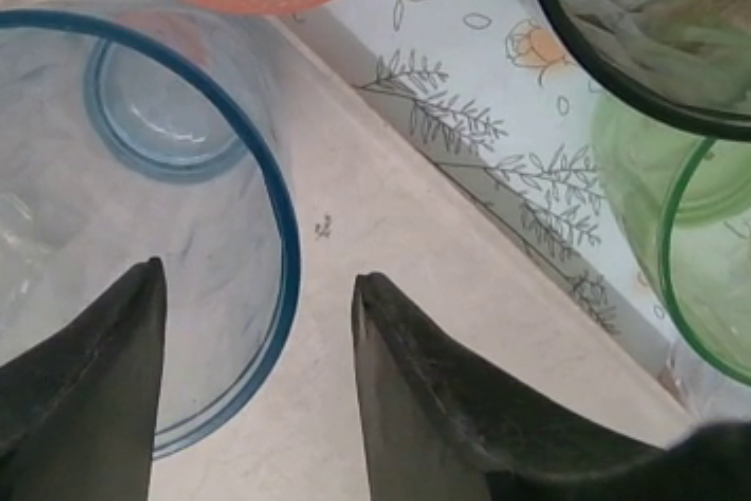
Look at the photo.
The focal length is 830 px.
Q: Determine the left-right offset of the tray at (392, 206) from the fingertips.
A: Right by 4.3 cm.
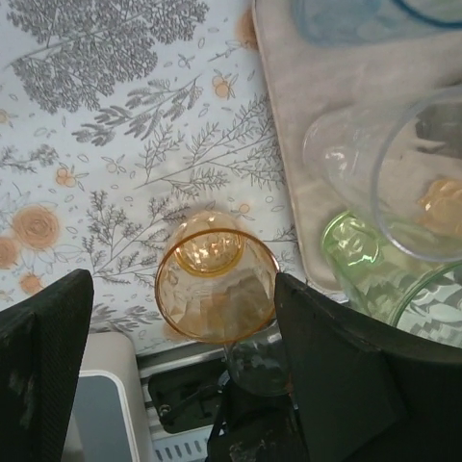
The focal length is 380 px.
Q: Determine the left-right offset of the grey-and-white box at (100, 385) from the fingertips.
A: Left by 6.5 cm.
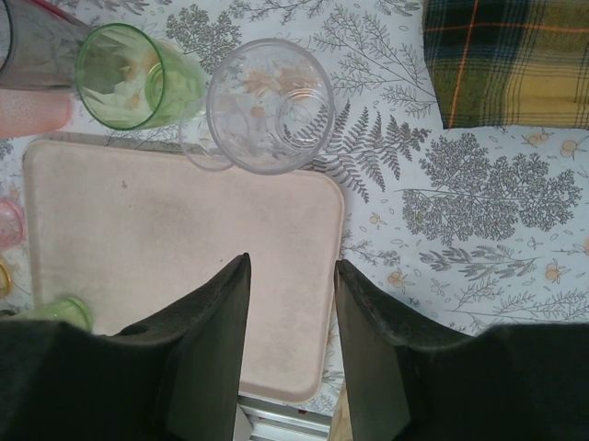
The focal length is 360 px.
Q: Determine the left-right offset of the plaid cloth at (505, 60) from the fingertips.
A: Right by 16.2 cm.
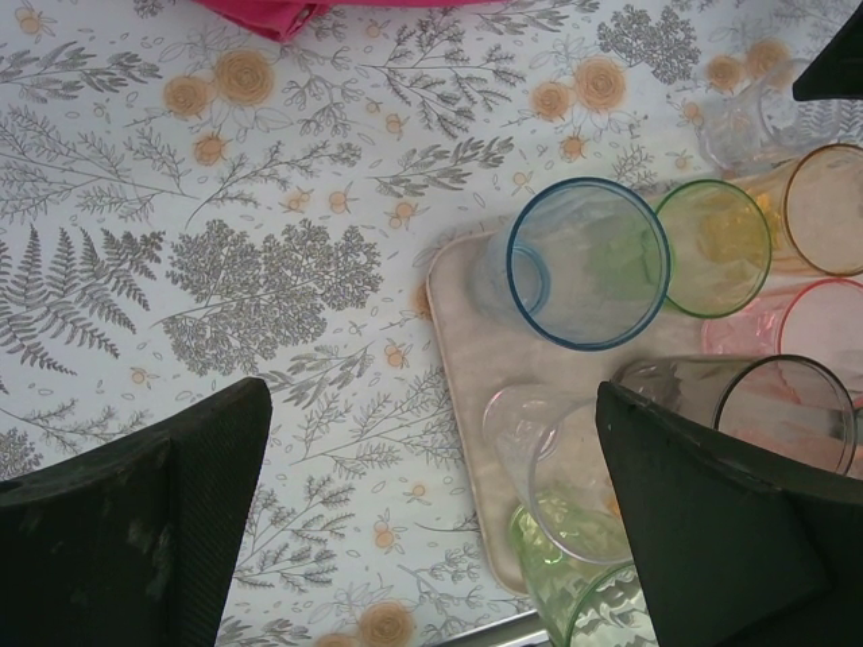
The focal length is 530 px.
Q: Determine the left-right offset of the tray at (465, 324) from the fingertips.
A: Right by 2.5 cm.
